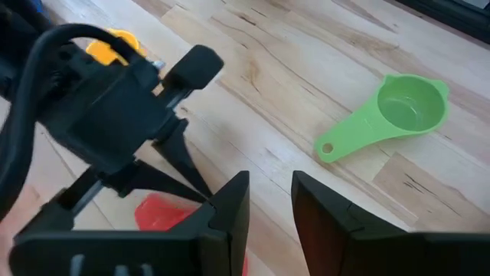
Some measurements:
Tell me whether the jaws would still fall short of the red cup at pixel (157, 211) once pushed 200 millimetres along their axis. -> no
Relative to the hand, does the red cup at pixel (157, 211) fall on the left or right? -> left
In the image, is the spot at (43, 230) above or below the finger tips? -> below
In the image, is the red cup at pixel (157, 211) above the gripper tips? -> no
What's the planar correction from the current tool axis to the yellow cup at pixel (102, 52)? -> left 0.202 metres and up 0.050 metres
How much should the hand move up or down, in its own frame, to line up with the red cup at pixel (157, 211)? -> down 0.099 metres
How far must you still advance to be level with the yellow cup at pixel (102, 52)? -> 0.242 metres
